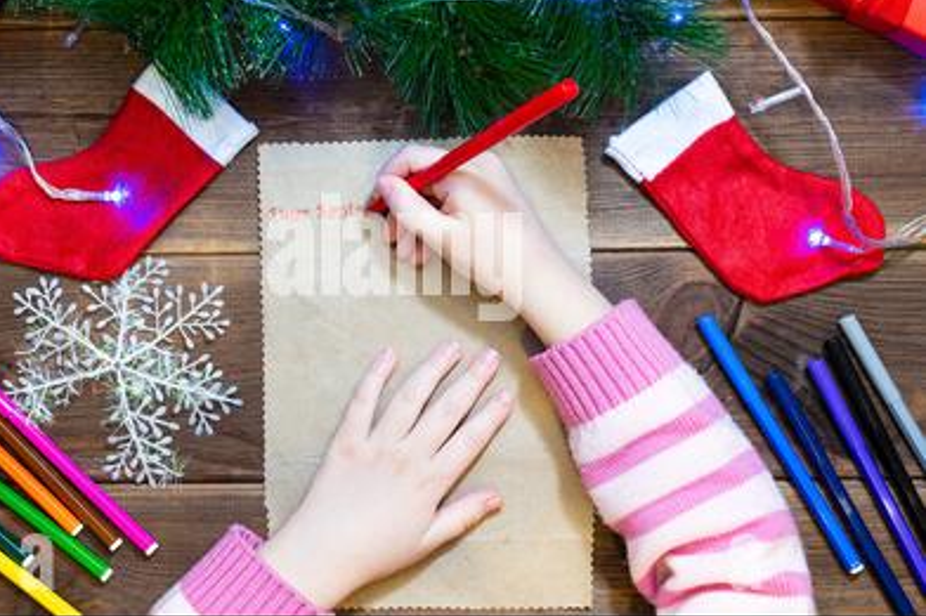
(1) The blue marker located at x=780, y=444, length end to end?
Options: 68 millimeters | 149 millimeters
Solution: 149 millimeters
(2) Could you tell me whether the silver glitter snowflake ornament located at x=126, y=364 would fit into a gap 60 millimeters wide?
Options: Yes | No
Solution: No
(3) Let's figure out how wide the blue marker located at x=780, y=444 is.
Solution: 8 millimeters
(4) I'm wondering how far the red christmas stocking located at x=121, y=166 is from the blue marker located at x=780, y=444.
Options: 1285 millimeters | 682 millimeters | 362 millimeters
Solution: 362 millimeters
